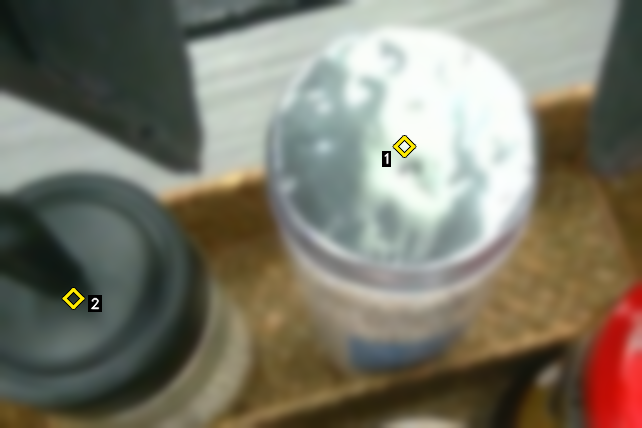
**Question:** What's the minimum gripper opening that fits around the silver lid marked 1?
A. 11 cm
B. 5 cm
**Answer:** B

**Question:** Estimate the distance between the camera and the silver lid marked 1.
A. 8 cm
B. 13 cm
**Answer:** B

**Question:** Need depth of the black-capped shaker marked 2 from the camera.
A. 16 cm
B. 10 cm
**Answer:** A

